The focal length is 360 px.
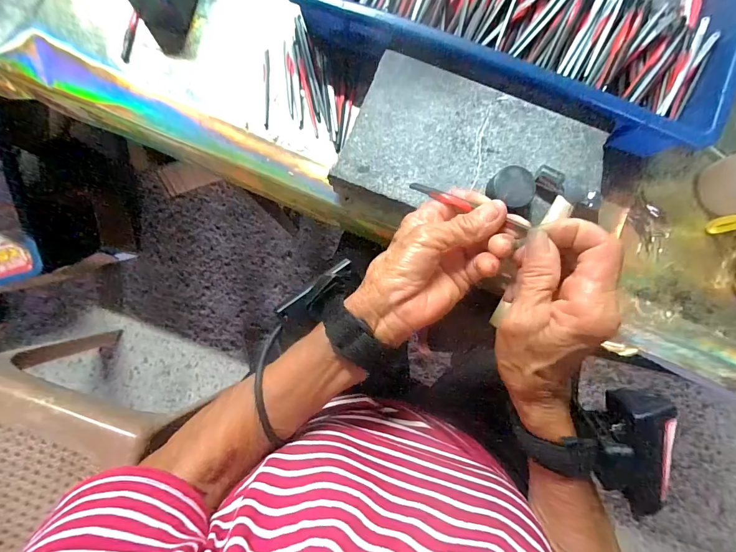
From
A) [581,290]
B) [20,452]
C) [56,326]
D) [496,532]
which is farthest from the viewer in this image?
[56,326]

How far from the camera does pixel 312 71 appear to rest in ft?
1.27

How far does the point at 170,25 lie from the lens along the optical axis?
0.37m

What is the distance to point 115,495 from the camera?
21.1cm

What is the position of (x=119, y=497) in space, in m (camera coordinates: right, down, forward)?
(-0.144, 0.128, 0.211)

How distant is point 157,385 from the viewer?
900 millimetres

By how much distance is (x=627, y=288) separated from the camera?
0.39 m

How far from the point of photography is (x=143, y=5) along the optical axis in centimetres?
36.2

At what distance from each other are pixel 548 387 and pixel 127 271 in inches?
38.37

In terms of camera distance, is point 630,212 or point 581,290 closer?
point 581,290

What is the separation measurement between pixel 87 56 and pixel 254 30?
181 mm

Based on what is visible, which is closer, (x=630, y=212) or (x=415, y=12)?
(x=415, y=12)

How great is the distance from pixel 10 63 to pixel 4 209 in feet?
1.51

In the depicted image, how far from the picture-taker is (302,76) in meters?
0.39

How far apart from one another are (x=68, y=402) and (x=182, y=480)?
411 mm

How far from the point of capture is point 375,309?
233 millimetres

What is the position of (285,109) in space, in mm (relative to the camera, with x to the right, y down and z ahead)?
(-89, -180, 394)

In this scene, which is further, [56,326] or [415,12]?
[56,326]

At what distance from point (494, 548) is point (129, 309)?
95.3cm

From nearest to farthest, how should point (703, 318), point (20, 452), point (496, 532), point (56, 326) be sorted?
point (496, 532) < point (703, 318) < point (20, 452) < point (56, 326)

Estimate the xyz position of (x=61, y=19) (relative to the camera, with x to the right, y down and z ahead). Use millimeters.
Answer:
(-326, -273, 388)

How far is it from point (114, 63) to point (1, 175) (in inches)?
23.24

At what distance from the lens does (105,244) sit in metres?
0.84
